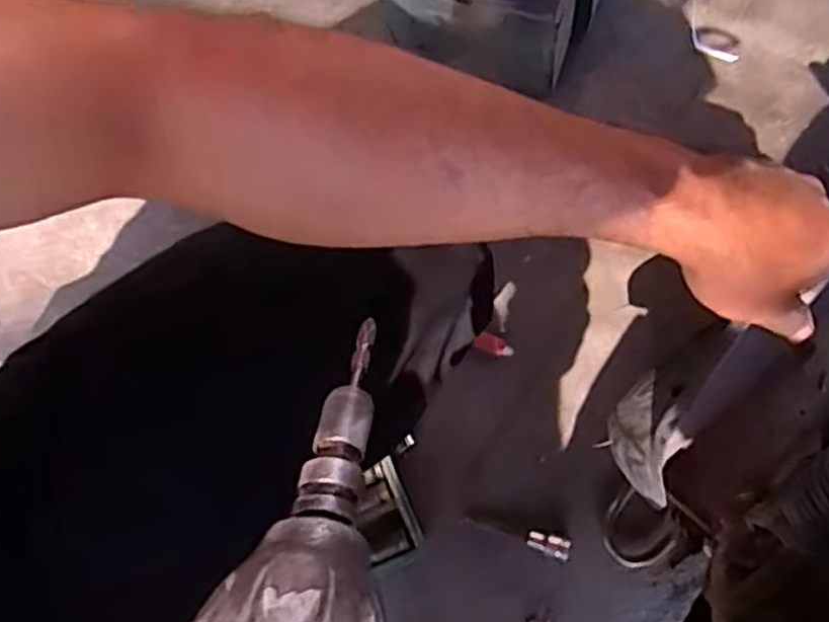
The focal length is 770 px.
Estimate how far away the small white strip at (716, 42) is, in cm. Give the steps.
Endpoints: (692, 37), (740, 50)
Real span ≈ 5.3 cm
Span in pixels = √((740 - 692)² + (50 - 37)²) = 50 px
Distance from the camera = focal length × real span / span in pixels = 770 × 5.3 / 50 = 81.6 cm
